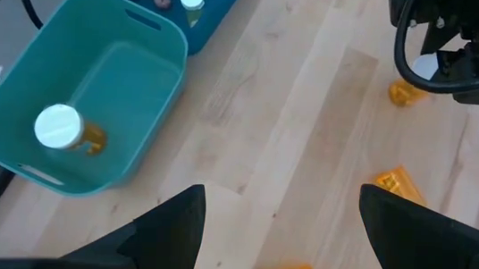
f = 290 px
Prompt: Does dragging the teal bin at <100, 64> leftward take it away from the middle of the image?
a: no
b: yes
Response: b

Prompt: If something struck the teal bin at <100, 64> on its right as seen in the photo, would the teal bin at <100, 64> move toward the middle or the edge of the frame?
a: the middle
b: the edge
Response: b

